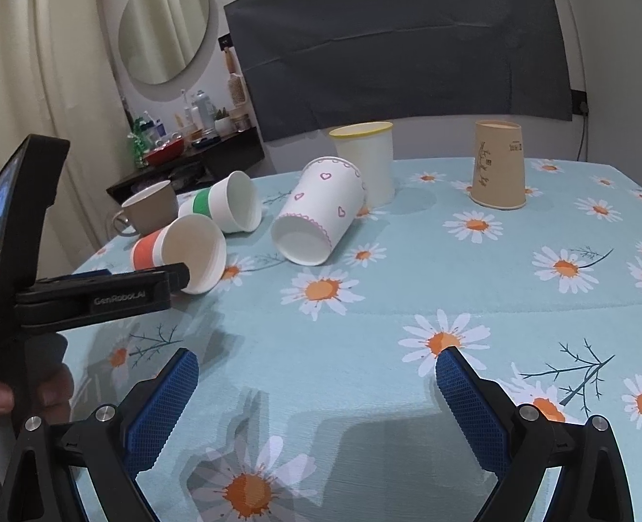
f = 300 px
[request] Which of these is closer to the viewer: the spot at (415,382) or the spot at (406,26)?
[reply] spot at (415,382)
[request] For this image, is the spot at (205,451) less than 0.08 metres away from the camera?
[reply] No.
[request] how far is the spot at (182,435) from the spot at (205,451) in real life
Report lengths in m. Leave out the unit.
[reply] 0.020
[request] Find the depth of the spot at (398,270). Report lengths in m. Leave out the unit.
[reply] 0.228
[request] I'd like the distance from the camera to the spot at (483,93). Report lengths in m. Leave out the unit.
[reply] 0.741
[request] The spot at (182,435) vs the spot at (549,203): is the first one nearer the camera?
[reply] Yes.
